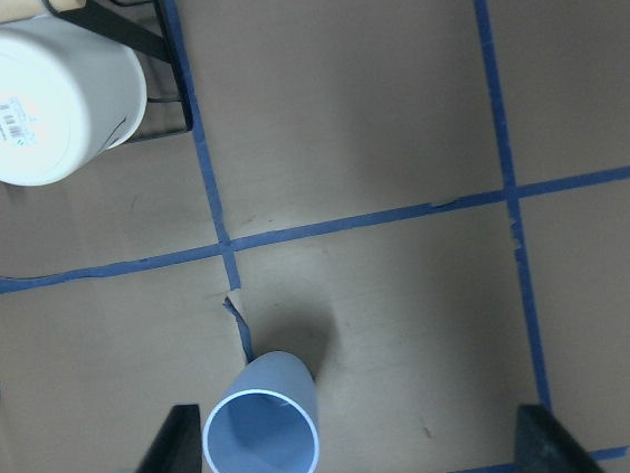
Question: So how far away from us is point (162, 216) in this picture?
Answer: 0.441 meters

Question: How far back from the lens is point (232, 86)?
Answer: 0.422 meters

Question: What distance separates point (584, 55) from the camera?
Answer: 0.404 meters

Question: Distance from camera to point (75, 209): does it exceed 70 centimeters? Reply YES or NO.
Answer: NO

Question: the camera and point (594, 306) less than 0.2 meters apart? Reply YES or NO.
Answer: NO

